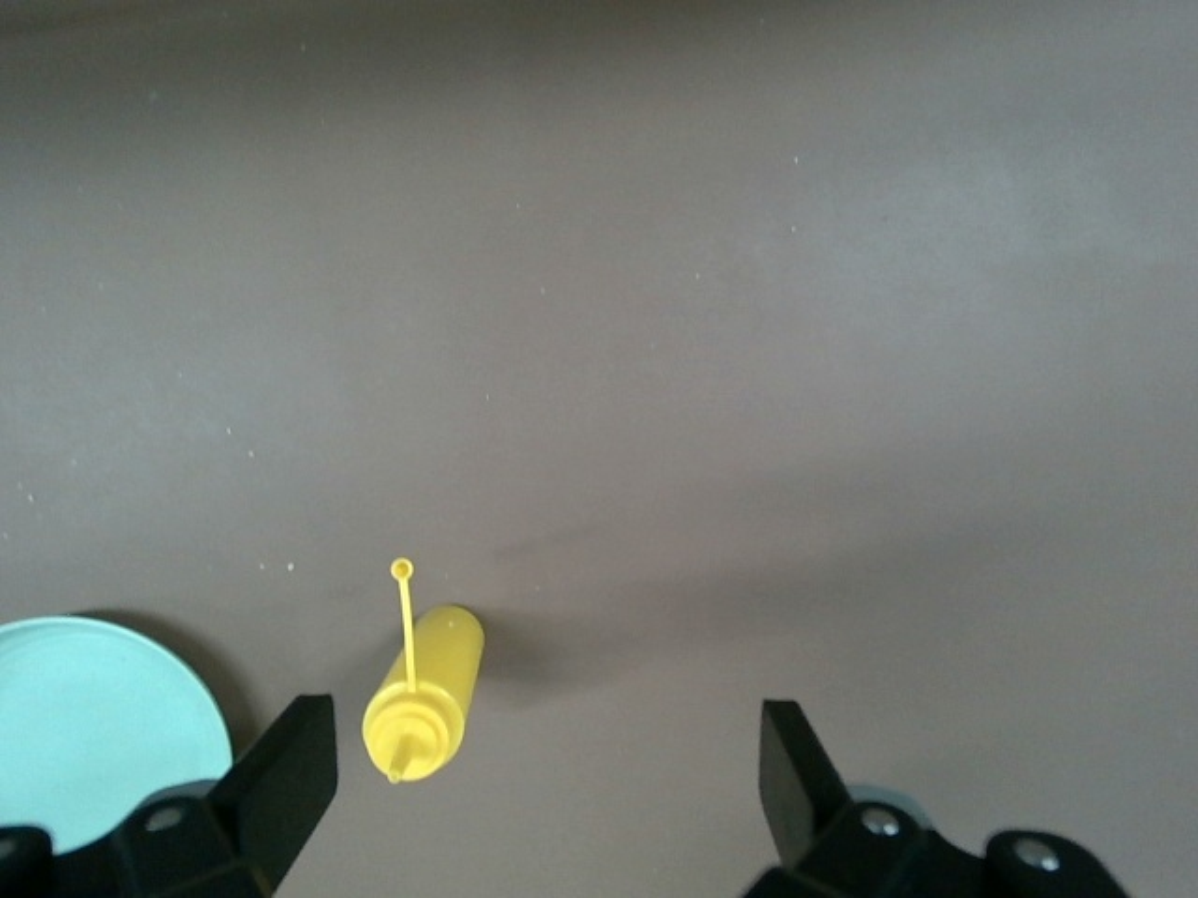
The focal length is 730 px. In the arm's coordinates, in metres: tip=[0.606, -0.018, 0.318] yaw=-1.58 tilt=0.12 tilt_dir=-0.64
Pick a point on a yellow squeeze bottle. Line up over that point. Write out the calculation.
Yellow squeeze bottle: pixel (414, 721)
Where the gripper would land: (548, 533)
Gap right in the image: about -0.062 m
Gap up in the image: about -0.067 m
Image right, in the arm's axes = (cos(yaw), sin(yaw)) = (cos(-1.58), sin(-1.58)) = (-0.009, -1.000)
Image up, in the arm's axes = (-sin(yaw), cos(yaw)) = (1.000, -0.009)
Move = gap right * image right + gap up * image up = -0.062 * (-0.009, -1.000) + (-0.067) * (1.000, -0.009) = (-0.066, 0.063) m
New position = tip + move = (0.606, -0.018) + (-0.066, 0.063) = (0.540, 0.045) m
Distance to move = sqrt((-0.066)^2 + 0.063^2) = 0.091 m
Lined up already (within 0.02 m)? 0.091 >= 0.02, so no
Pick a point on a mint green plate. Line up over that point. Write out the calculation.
Mint green plate: pixel (109, 721)
Where the gripper would land: (548, 533)
Gap right in the image: about -0.281 m
Gap up in the image: about -0.115 m
Image right, in the arm's axes = (cos(yaw), sin(yaw)) = (cos(-1.58), sin(-1.58)) = (-0.009, -1.000)
Image up, in the arm's axes = (-sin(yaw), cos(yaw)) = (1.000, -0.009)
Move = gap right * image right + gap up * image up = -0.281 * (-0.009, -1.000) + (-0.115) * (1.000, -0.009) = (-0.112, 0.282) m
New position = tip + move = (0.606, -0.018) + (-0.112, 0.282) = (0.494, 0.264) m
Distance to move = sqrt((-0.112)^2 + 0.282^2) = 0.303 m
Lined up already (within 0.02 m)? 0.303 >= 0.02, so no
